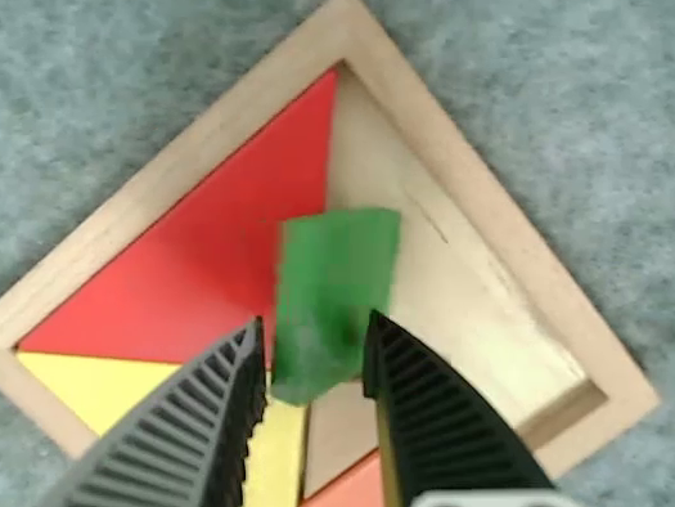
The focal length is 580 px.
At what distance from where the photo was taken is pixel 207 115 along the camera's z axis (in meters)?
0.117

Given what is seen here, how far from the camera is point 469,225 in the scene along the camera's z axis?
0.128 metres

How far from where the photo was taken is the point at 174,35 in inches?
4.63

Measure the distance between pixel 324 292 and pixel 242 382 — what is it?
2.4 cm

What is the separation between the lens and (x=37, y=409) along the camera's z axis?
133 mm

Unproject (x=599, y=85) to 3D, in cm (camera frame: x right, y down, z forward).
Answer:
(5.3, -3.4, 12.2)

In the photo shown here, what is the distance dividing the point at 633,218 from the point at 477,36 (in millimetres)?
53

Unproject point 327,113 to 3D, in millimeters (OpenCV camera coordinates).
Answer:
(-2, -28, 117)

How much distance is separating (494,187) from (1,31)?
10.5cm

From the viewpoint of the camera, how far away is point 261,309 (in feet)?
0.424

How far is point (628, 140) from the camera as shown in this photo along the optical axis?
12.6 cm

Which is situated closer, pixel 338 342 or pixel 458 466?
pixel 458 466

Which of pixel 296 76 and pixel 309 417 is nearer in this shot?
pixel 296 76

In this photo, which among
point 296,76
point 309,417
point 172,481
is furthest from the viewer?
point 309,417

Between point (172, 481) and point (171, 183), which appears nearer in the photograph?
point (172, 481)

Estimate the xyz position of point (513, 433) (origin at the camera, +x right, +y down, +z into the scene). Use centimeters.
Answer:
(2.7, 2.8, 9.1)

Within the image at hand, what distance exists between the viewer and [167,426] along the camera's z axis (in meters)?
0.091

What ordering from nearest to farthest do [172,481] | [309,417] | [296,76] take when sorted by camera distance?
[172,481] → [296,76] → [309,417]

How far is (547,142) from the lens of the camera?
0.126 metres

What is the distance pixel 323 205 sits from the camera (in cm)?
12.3

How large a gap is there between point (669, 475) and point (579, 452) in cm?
3.4

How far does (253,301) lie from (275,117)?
1.57 inches
